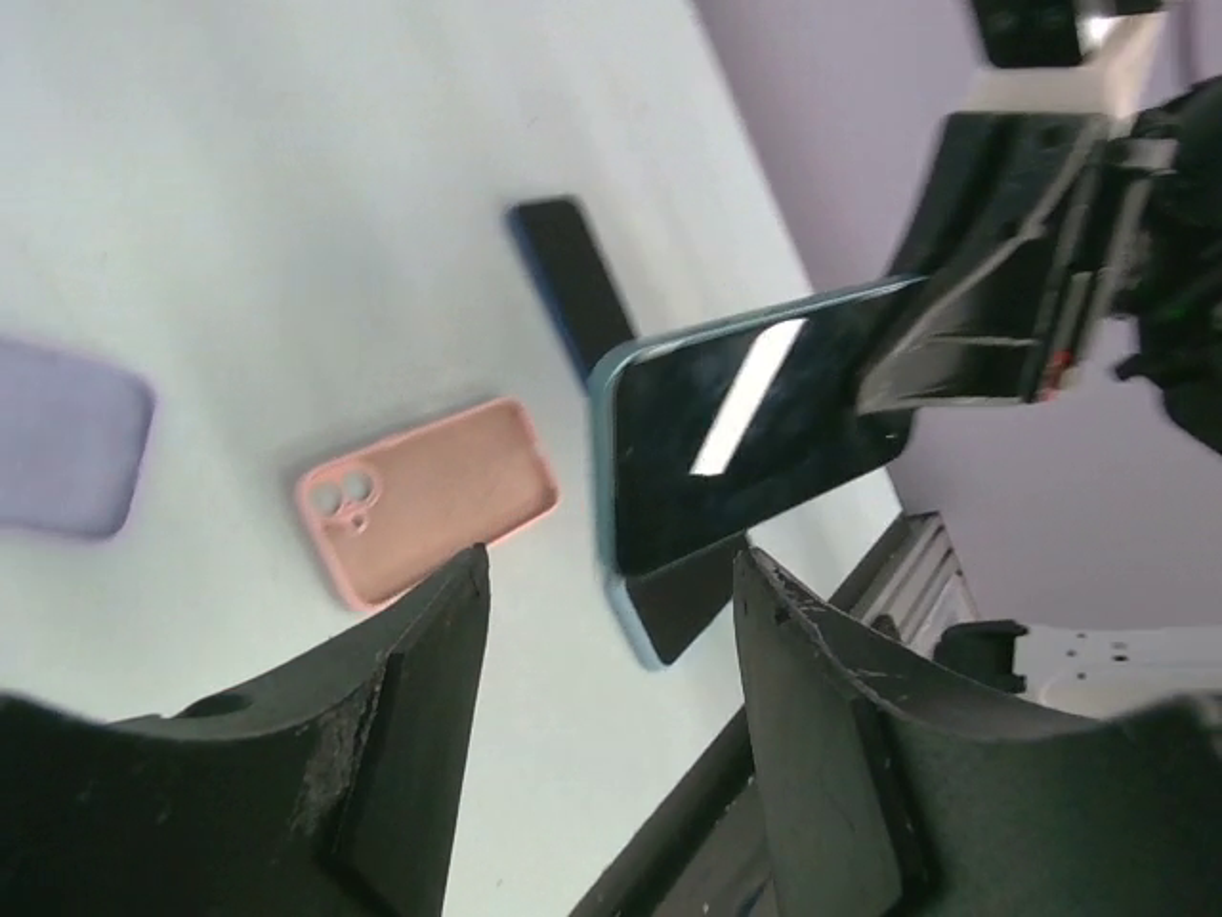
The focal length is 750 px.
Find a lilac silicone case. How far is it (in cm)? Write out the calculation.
Position in the image: (73, 411)
Opposite edges: (51, 532), (79, 357)
Apparent size = √((79 − 51)² + (532 − 357)²) = 177 px
True size ≈ 7.1 cm
Depth = focal length × true size / apparent size = 750 × 7.1 / 177 = 30.1 cm
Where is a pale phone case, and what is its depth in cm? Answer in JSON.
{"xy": [388, 511], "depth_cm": 38.2}
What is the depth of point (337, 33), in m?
0.434
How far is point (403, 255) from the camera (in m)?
0.430
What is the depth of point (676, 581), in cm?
51.0
